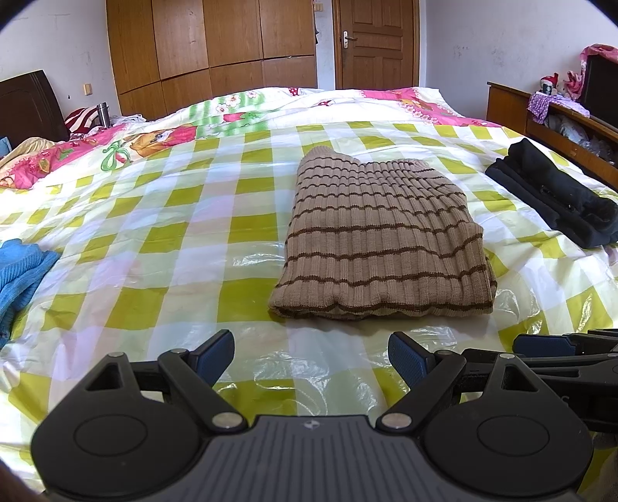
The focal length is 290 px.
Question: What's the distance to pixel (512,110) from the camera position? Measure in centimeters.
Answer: ~102.4 centimeters

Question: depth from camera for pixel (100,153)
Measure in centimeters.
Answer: ~55.3 centimeters

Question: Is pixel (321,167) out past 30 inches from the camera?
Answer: Nope

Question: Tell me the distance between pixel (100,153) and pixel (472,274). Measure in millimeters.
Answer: ~814 millimeters

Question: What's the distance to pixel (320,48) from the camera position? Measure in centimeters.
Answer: ~213.7 centimeters

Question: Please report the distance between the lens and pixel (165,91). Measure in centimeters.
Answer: ~175.1 centimeters

